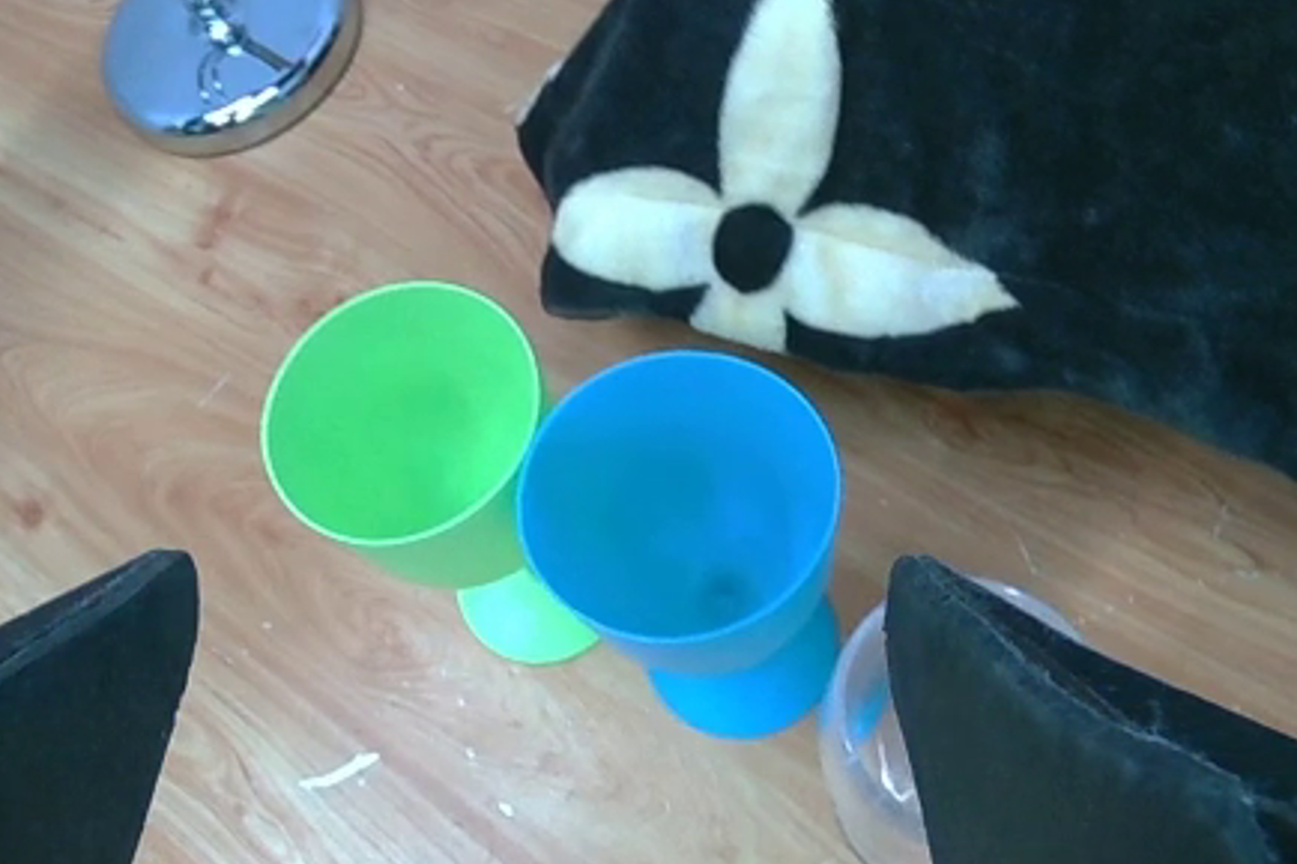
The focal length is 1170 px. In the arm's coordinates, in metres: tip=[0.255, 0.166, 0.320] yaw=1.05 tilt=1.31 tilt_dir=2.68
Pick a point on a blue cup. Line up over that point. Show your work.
Blue cup: at (676, 497)
Going straight down, the gripper lands at: (745, 839)
Offset right in the image ≈ -0.006 m
Offset up in the image ≈ 0.089 m
Image right, in the arm's axes = (cos(yaw), sin(yaw)) = (cos(1.05), sin(1.05)) = (0.498, 0.867)
Image up, in the arm's axes = (-sin(yaw), cos(yaw)) = (-0.867, 0.498)
Move = offset right × image right + offset up × image up = -0.006 × (0.498, 0.867) + 0.089 × (-0.867, 0.498) = (-0.080, 0.039) m
Goal = tip + move = (0.255, 0.166) + (-0.080, 0.039) = (0.175, 0.205) m
Length of the move = √((-0.080)² + 0.039²) = 0.089 m
Already lined up (within 0.02 m)? 0.089 ≥ 0.02, so no
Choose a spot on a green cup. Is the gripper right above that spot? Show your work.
Green cup: at (404, 402)
Going straight down, the gripper lands at: (745, 839)
Offset right in the image ≈ -0.094 m
Offset up in the image ≈ 0.127 m
Image right, in the arm's axes = (cos(yaw), sin(yaw)) = (cos(1.05), sin(1.05)) = (0.498, 0.867)
Image up, in the arm's axes = (-sin(yaw), cos(yaw)) = (-0.867, 0.498)
Move = offset right × image right + offset up × image up = -0.094 × (0.498, 0.867) + 0.127 × (-0.867, 0.498) = (-0.157, -0.018) m
Goal = tip + move = (0.255, 0.166) + (-0.157, -0.018) = (0.098, 0.148) m
Length of the move = √((-0.157)² + (-0.018)²) = 0.158 m
Lined up (within 0.02 m)? 0.158 ≥ 0.02, so no
